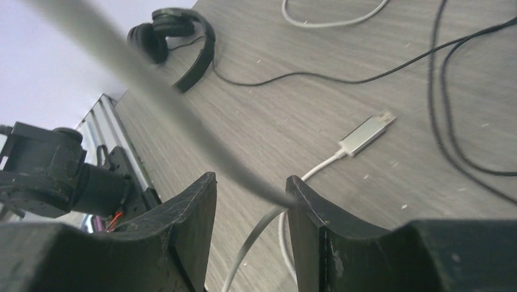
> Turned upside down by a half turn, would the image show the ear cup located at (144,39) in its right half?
yes
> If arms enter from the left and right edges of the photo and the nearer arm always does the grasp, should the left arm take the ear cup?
yes
